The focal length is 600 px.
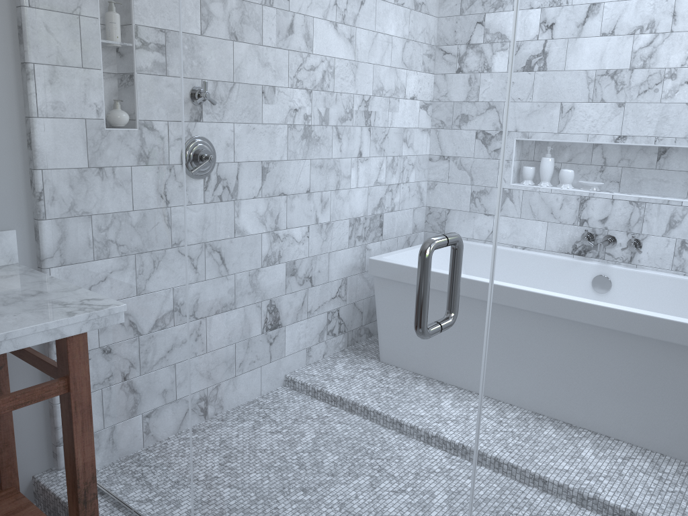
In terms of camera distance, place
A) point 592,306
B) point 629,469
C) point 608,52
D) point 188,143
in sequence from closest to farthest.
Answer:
point 629,469 → point 592,306 → point 188,143 → point 608,52

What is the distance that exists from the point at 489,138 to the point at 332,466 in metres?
3.10

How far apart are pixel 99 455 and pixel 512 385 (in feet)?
8.88

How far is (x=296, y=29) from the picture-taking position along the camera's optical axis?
4653 millimetres

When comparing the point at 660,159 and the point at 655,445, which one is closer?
the point at 655,445

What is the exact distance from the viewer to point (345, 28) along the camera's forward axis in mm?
4841

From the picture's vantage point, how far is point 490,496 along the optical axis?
10.1 feet

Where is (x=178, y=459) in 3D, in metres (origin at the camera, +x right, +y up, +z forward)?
(-0.98, -1.19, 3.52)

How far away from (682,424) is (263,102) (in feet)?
11.5

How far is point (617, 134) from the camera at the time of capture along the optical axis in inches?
185

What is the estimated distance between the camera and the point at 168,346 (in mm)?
3777

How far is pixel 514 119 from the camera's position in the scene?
4984 mm

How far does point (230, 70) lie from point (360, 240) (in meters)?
1.59

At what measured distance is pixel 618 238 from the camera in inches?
178

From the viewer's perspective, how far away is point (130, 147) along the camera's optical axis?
4.15 metres

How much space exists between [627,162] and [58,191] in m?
4.29

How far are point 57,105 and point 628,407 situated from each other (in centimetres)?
436

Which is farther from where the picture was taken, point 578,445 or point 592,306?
point 592,306

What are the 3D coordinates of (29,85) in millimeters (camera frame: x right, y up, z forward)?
(-966, 530, 1833)

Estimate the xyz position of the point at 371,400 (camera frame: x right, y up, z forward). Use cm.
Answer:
(17, -87, 365)

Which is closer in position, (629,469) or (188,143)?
(629,469)

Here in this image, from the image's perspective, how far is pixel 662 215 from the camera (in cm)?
448

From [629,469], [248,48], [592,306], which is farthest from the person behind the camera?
[248,48]
